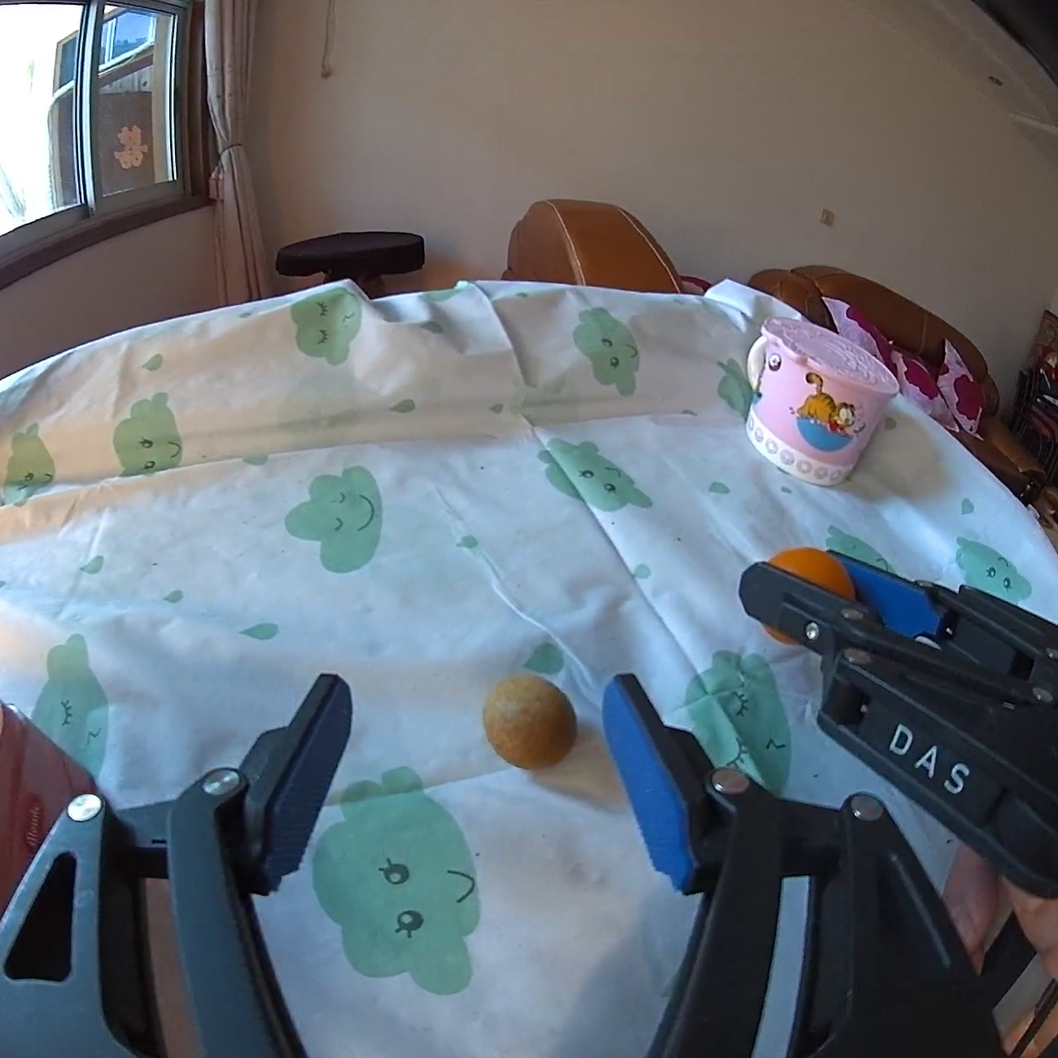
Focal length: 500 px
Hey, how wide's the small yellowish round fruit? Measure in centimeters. 2.5
